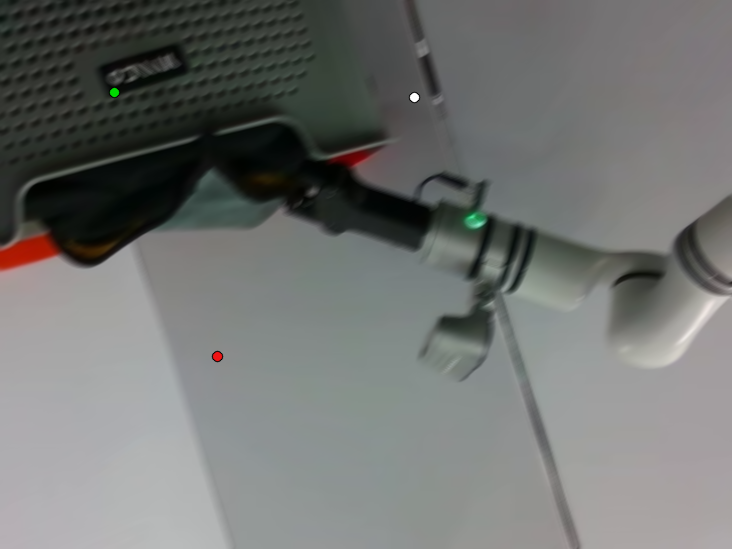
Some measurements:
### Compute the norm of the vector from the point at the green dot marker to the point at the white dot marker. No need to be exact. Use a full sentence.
The point at the green dot marker and the point at the white dot marker are 0.35 m apart.

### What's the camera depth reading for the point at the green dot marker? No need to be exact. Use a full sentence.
The range from the camera to the point at the green dot marker is 0.48 m.

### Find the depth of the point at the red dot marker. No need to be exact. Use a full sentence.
Along the camera's viewing axis, the point at the red dot marker is 0.84 m out.

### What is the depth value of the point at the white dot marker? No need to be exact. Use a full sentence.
The point at the white dot marker has a depth from the camera of 0.74 m.

